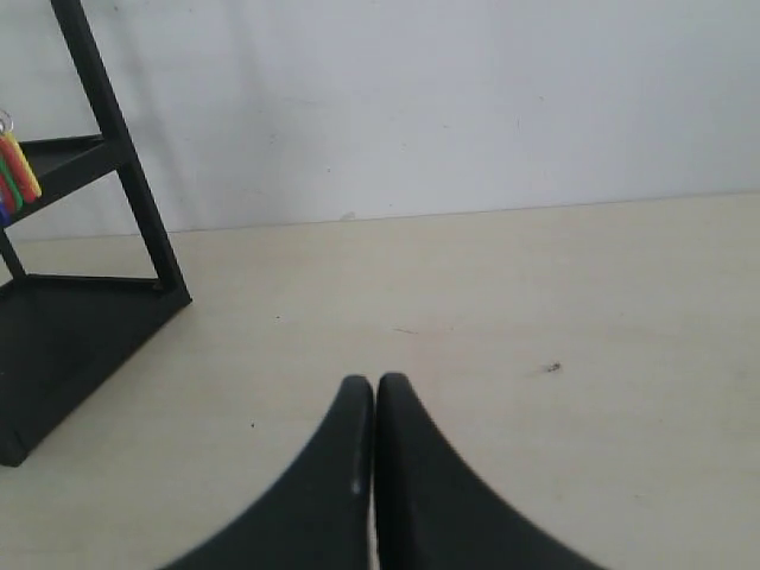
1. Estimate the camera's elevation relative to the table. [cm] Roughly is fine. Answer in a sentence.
The lens's height over the table is 29 cm.
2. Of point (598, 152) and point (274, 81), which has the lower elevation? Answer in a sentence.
The one that's lower is point (598, 152).
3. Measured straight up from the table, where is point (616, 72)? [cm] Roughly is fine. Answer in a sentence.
Measured up from the table, point (616, 72) is at 14 cm.
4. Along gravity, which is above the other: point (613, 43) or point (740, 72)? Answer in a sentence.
The one that's higher is point (613, 43).
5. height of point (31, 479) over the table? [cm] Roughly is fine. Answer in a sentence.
Point (31, 479) is 0 cm above the table.
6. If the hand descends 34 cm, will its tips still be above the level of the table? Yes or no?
No
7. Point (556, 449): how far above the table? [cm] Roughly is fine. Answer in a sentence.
Point (556, 449) is 0 cm above the table.
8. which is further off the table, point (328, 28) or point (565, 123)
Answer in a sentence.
The one that's higher is point (328, 28).
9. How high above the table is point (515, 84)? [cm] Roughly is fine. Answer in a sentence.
Measured up from the table, point (515, 84) is at 14 cm.
